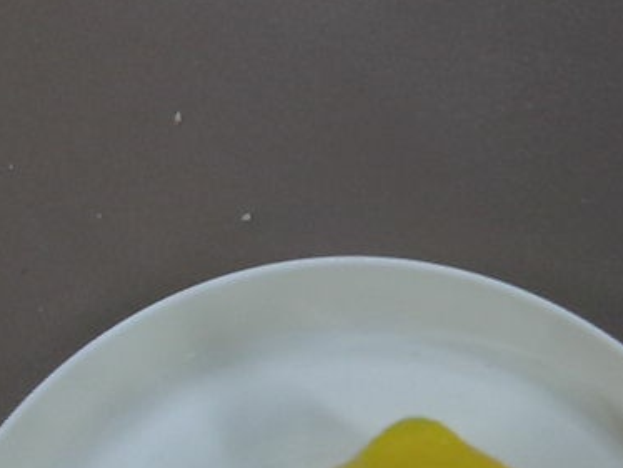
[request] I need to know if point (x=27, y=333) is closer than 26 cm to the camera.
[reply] yes
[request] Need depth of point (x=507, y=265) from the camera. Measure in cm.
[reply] 18.0 cm
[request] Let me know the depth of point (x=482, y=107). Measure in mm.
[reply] 191 mm
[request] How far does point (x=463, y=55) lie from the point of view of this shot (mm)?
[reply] 195 mm
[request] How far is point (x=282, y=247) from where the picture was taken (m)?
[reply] 0.188 m
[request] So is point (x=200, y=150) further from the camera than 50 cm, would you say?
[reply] no
